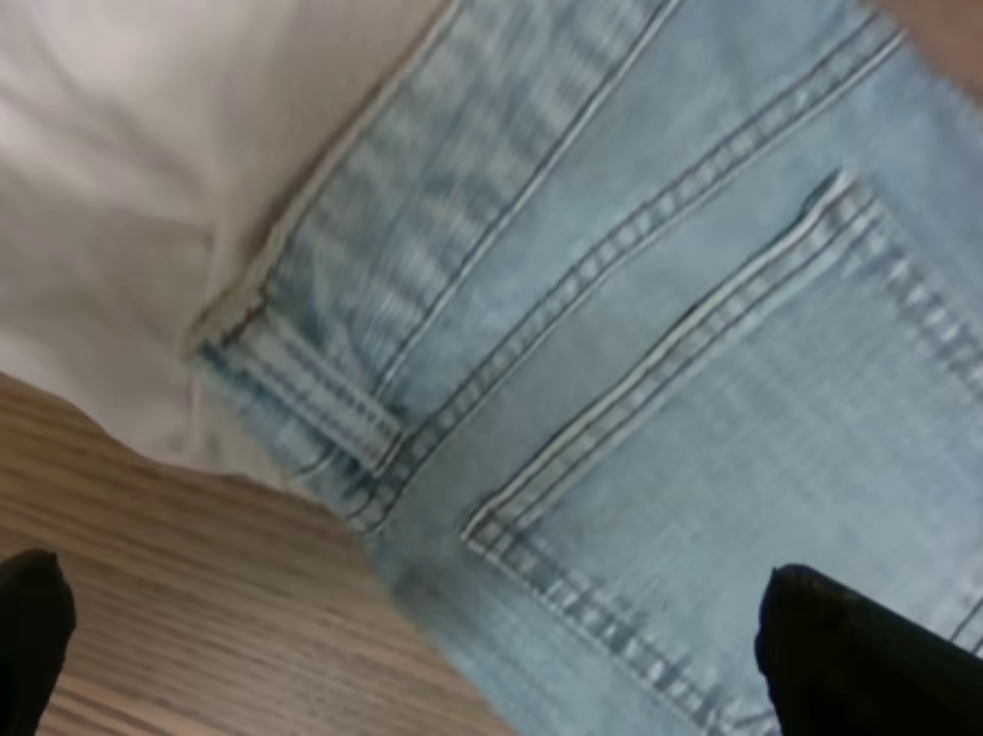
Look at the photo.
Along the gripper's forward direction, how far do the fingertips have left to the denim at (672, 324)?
10.1 cm
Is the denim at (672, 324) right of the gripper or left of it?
Right
